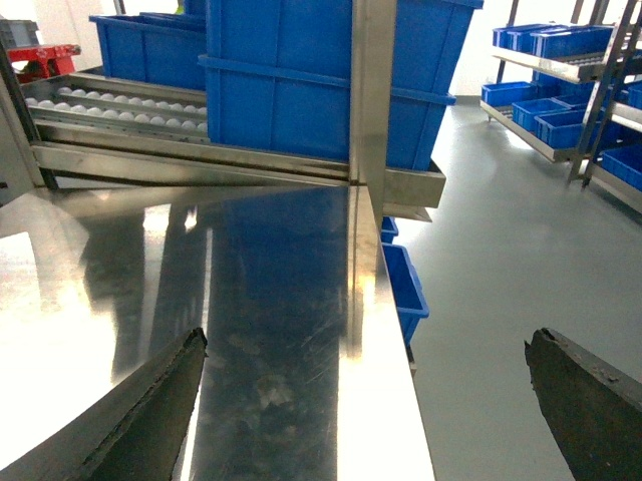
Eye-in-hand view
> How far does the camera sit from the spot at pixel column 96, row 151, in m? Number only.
0.726
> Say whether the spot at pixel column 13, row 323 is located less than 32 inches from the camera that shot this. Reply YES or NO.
YES
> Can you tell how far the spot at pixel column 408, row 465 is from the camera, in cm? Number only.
28.3
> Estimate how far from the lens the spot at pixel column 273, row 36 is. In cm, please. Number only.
70.8
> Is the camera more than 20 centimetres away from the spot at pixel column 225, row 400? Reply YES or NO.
YES
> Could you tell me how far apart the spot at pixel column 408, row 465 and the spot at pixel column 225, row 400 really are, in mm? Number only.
153
